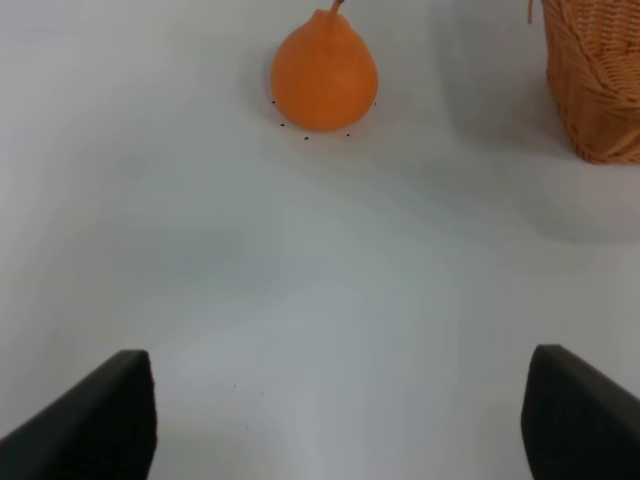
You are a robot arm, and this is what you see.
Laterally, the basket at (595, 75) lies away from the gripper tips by 17.2 centimeters to the right.
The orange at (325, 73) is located 35.3 centimeters from the end effector's fingertips.
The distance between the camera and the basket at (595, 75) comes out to 39.5 centimeters.
